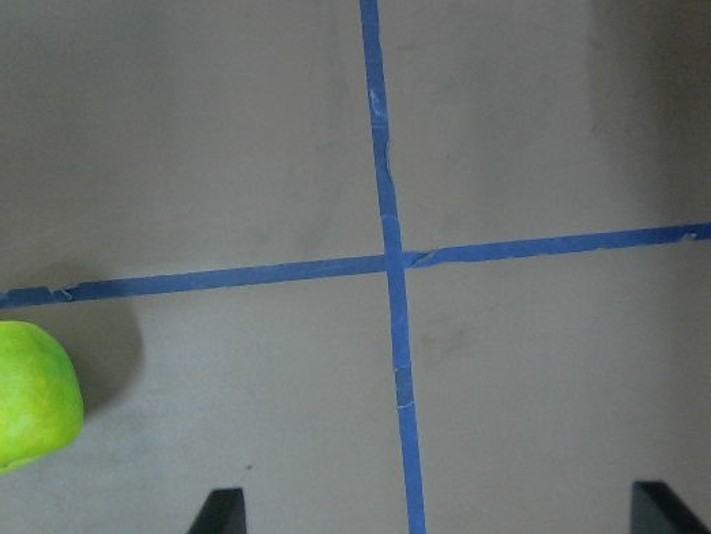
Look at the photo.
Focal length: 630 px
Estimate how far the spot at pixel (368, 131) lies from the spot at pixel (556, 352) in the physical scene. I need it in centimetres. Around 16.9 centimetres
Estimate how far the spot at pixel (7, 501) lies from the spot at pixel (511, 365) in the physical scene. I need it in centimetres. Around 29.4 centimetres
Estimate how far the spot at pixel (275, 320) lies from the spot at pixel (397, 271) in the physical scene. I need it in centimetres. Around 7.4 centimetres
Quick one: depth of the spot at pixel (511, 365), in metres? Around 0.368 metres
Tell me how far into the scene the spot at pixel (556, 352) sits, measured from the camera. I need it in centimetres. Around 36.9 centimetres
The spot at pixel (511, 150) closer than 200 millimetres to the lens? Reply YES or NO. NO
